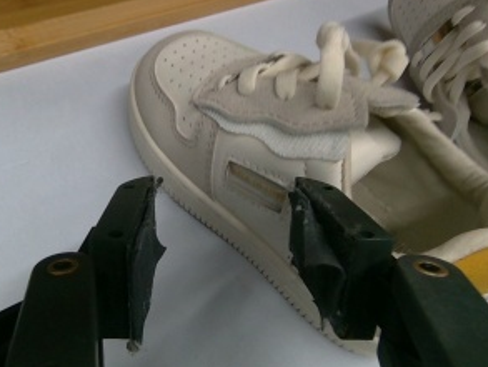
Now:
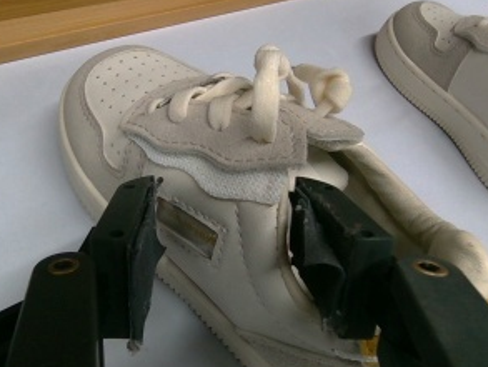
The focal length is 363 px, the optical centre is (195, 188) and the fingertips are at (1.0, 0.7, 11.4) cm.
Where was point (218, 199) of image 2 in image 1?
[287, 158]
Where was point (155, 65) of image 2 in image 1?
[216, 48]
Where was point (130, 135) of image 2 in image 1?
[202, 109]
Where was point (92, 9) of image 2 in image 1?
out of view
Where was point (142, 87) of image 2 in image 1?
[207, 67]
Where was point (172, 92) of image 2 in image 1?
[237, 70]
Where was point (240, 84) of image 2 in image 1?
[299, 60]
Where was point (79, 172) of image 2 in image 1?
[152, 145]
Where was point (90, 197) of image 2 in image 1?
[163, 167]
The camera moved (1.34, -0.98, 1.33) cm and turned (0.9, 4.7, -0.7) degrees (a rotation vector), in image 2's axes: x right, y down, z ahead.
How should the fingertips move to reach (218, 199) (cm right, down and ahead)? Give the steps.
Match in image 1: (287, 158)
Lens distortion: small
Corrected for the turn = (287, 158) rotated by (-0.9, -4.7, 0.7) degrees = (256, 165)
Shift in x = 256 - 218 = 38 px
Pixels from centre = 256 - 195 = 61 px
Depth = (focal length · move right - pixels from centre · move ahead) / shift = (363 · 1.34 - 61 · 1.33) / 38 = (486.42 - 81.13) / 38 = 405.29 / 38 = 10.7 cm
Right of the camera = (x - centre x) · depth / focal length = (218 - 195) · 10.7 / 363 = 0.7 cm
Down from the camera = (y - centre y) · depth / focal length = (199 - 188) · 10.7 / 363 = 0.3 cm
Offset = (right, down, depth) - fingertips = (0.7, 0.3, 10.7) - (1.0, 0.7, 11.4) = (-0.3, -0.4, -0.7) cm
Between the fingers? yes
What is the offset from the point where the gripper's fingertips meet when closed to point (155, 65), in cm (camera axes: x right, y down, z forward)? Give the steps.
Match in image 1: (216, 48)
Lens distortion: small
Corrected for the turn = (216, 48) rotated by (-0.9, -4.7, 0.7) degrees = (188, 55)
Shift in x = 188 - 155 = 33 px
Pixels from centre = 188 - 195 = -7 px
Depth = (focal length · move right - pixels from centre · move ahead) / shift = (363 · 1.34 - (-7) · 1.33) / 33 = (486.42 - (-9.31)) / 33 = 495.73 / 33 = 15.0 cm
Right of the camera = (x - centre x) · depth / focal length = (155 - 195) · 15.0 / 363 = -1.7 cm
Down from the camera = (y - centre y) · depth / focal length = (65 - 188) · 15.0 / 363 = -5.1 cm
Offset = (right, down, depth) - fingertips = (-1.7, -5.1, 15.0) - (1.0, 0.7, 11.4) = (-2.7, -5.8, 3.6) cm
Between the fingers? no
